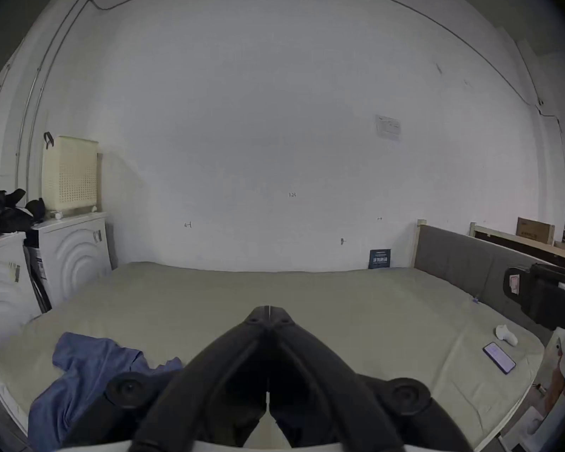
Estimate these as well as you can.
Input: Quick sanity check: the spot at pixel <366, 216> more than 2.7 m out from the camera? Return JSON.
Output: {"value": false}
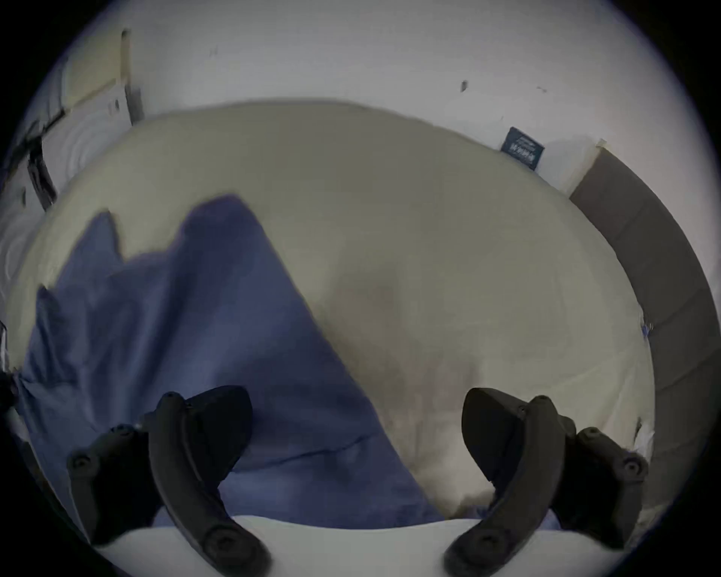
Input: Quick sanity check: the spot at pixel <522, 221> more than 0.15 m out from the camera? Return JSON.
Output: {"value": true}
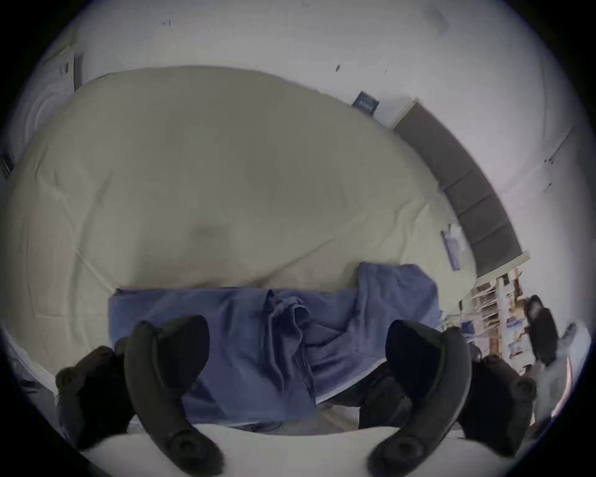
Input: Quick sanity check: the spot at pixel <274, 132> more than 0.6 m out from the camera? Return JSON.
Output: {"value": false}
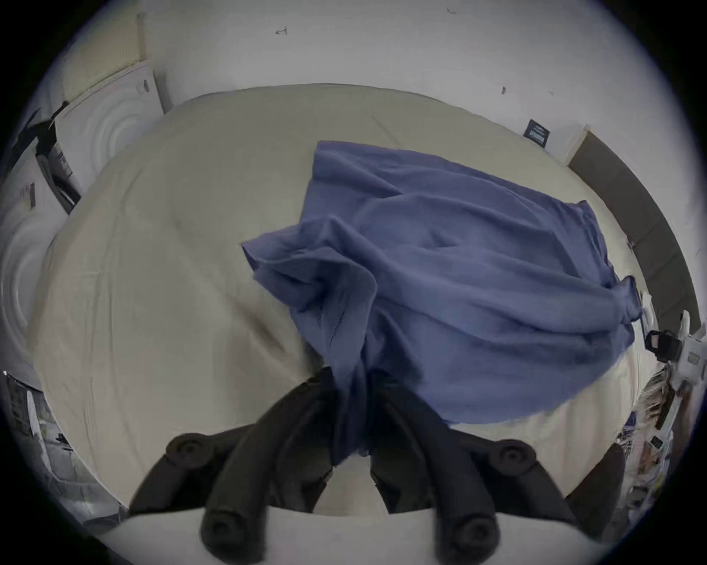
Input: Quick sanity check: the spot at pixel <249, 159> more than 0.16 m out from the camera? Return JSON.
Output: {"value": true}
